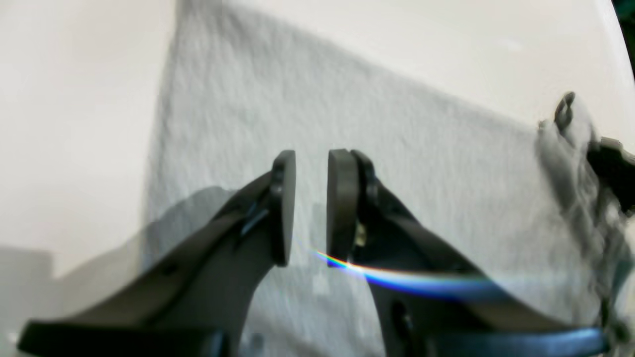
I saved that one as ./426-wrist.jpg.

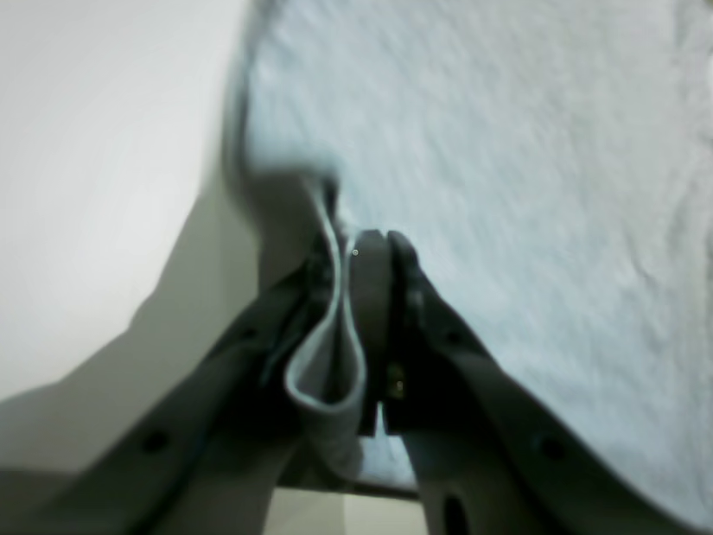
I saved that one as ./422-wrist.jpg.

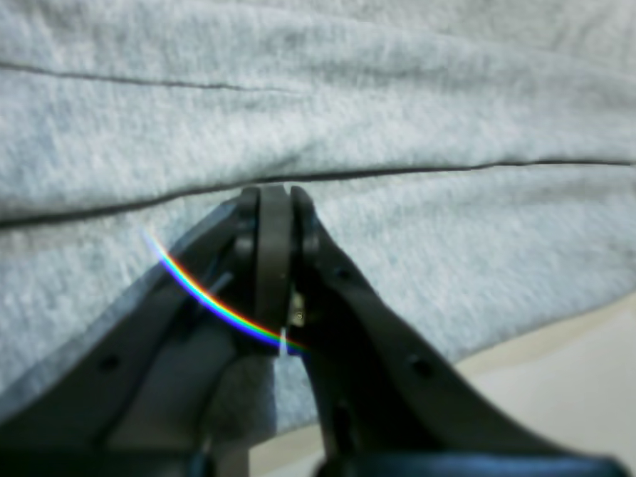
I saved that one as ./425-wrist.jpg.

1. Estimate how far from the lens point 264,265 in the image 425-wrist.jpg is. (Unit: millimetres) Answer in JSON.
{"answer_mm": 94}
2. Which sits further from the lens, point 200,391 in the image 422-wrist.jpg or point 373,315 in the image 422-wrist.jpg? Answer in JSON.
{"answer": "point 373,315 in the image 422-wrist.jpg"}
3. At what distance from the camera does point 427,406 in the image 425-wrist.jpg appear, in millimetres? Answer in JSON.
{"answer_mm": 59}
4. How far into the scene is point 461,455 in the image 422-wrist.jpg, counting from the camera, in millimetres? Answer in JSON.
{"answer_mm": 73}
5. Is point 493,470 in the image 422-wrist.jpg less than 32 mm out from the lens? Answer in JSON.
{"answer": false}
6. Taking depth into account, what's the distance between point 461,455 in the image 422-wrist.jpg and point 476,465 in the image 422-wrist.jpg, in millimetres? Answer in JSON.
{"answer_mm": 5}
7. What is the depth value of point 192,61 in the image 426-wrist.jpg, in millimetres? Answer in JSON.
{"answer_mm": 179}
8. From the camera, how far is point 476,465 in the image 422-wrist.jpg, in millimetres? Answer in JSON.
{"answer_mm": 69}
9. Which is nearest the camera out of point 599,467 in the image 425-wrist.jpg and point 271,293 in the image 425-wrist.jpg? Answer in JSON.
{"answer": "point 599,467 in the image 425-wrist.jpg"}
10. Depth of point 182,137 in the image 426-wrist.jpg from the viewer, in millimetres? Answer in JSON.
{"answer_mm": 169}
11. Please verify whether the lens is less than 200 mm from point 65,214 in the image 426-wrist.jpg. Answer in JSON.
{"answer": true}
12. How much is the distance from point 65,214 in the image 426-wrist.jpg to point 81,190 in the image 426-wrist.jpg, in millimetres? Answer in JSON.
{"answer_mm": 14}
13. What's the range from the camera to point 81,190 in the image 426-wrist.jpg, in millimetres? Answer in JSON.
{"answer_mm": 147}
